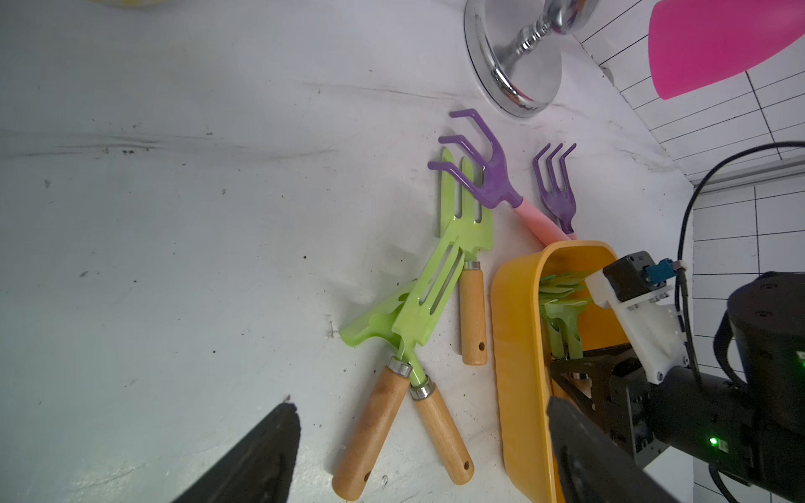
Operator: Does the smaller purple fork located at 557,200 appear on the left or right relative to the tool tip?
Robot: right
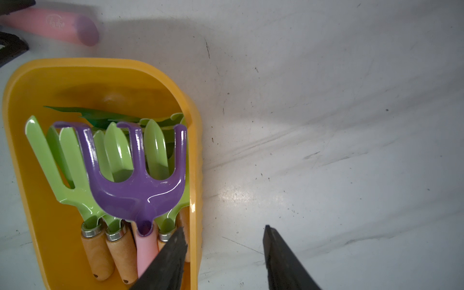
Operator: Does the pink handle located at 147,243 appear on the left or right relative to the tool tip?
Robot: left
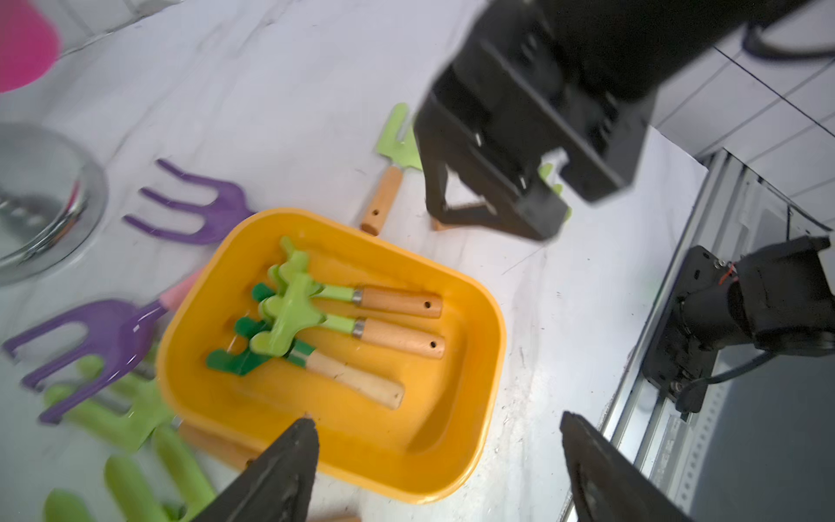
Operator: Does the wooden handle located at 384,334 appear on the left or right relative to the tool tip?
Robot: left
